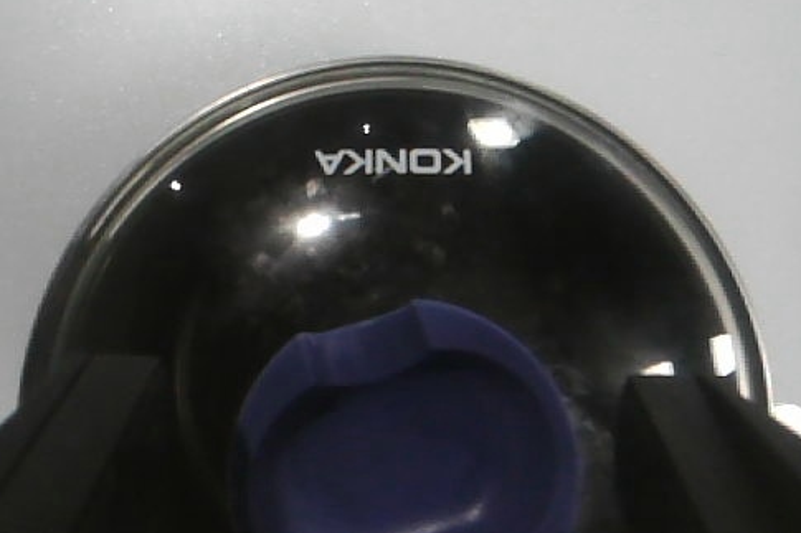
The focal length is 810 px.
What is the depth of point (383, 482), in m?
0.145
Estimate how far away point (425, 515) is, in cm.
14.6
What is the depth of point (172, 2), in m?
0.286
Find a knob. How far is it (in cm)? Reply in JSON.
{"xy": [407, 474], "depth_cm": 14.6}
